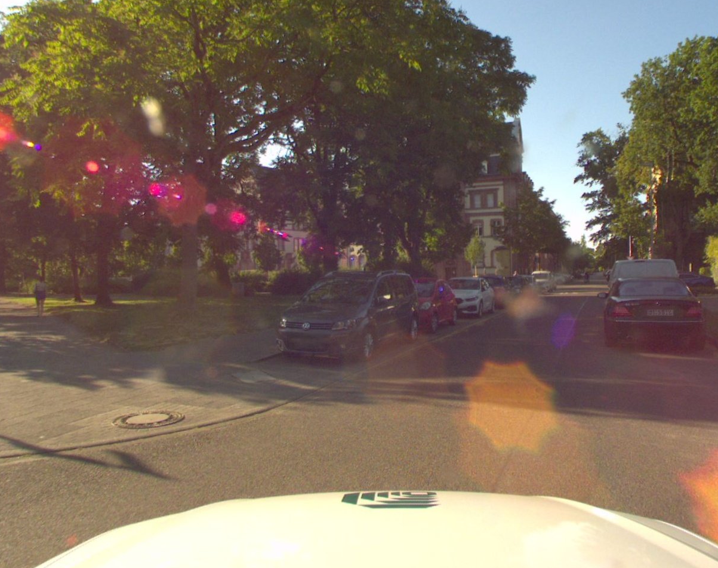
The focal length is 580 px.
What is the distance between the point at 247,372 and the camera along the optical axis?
9564 millimetres

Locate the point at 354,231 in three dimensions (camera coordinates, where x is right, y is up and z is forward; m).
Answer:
(-0.17, 2.60, 28.98)

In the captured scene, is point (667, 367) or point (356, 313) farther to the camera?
point (356, 313)

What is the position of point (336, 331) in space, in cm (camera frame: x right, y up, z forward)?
(-38, -83, 1032)

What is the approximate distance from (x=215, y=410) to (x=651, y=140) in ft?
179

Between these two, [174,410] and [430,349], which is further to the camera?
[430,349]

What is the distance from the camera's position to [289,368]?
9.97 meters

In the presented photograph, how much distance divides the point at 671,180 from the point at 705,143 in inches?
731

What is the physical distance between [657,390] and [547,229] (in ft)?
129

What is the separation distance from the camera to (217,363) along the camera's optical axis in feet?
34.0

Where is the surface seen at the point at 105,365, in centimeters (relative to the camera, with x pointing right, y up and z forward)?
(-457, -144, 1070)

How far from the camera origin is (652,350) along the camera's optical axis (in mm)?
10935

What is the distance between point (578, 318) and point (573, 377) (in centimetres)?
1156

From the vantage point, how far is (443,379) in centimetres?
857

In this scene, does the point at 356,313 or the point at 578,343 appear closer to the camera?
the point at 356,313

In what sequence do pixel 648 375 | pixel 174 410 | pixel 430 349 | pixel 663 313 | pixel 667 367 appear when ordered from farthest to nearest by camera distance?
pixel 430 349 → pixel 663 313 → pixel 667 367 → pixel 648 375 → pixel 174 410

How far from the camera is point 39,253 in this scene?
46.9 m

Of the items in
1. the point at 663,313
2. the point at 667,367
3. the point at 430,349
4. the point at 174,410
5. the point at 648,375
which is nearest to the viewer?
the point at 174,410

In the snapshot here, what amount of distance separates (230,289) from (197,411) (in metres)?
31.4

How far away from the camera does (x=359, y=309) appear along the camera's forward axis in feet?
35.3

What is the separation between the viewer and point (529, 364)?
9.51m

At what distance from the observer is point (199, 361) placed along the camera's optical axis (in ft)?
34.9

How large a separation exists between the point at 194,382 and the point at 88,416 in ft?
6.49
